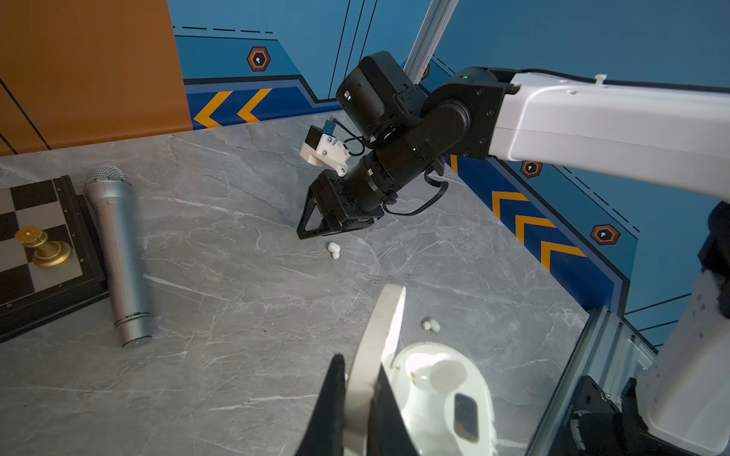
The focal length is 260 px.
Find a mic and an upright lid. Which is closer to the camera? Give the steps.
Mic: at (118, 253), depth: about 30.5 cm
Upright lid: at (389, 315), depth: about 9.1 cm
Depths: 9.1 < 30.5
Closer: upright lid
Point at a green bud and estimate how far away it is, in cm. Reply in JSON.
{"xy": [433, 325], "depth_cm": 40.6}
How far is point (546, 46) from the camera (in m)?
0.528
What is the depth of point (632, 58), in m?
0.448
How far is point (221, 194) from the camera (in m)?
0.431
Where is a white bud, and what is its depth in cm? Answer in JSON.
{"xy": [334, 250], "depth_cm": 43.7}
